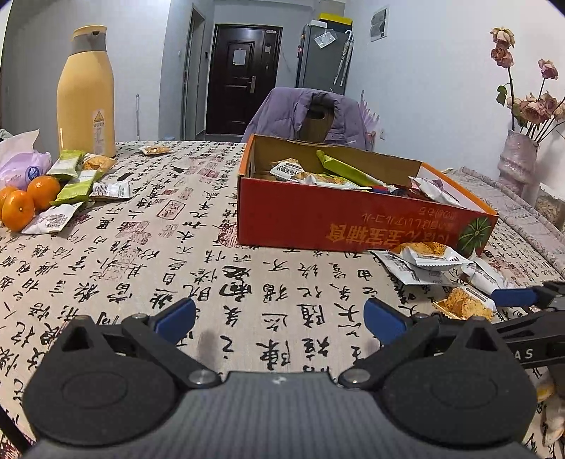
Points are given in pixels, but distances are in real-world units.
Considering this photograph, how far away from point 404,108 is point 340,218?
167.4 centimetres

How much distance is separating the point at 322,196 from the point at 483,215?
0.208 meters

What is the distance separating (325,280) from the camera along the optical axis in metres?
0.227

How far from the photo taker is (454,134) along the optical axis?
102.3 cm

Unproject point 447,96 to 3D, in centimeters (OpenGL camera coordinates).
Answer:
(86.6, 72.3, -103.0)

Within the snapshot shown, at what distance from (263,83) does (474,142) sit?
4.014m

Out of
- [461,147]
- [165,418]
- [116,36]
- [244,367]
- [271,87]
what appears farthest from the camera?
[271,87]

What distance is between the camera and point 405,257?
22.7 centimetres

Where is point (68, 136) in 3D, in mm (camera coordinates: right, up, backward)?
(-426, 199, -372)

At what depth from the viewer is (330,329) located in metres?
0.179

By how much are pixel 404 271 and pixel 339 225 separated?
7.6 cm

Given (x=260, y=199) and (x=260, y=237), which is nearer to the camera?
(x=260, y=199)

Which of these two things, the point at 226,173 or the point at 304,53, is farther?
the point at 304,53

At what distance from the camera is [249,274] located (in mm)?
222

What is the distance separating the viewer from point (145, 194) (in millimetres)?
324

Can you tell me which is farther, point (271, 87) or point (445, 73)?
point (271, 87)

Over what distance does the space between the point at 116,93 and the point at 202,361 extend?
2.946 meters

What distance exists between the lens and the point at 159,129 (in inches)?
93.81

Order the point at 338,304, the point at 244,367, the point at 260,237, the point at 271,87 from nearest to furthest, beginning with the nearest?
the point at 244,367, the point at 338,304, the point at 260,237, the point at 271,87

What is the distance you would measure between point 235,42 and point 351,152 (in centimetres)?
453.9

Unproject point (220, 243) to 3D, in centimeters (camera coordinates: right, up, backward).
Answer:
(-6.0, -0.7, -25.6)

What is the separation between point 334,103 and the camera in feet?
3.550

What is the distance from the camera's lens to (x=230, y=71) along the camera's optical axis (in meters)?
3.852
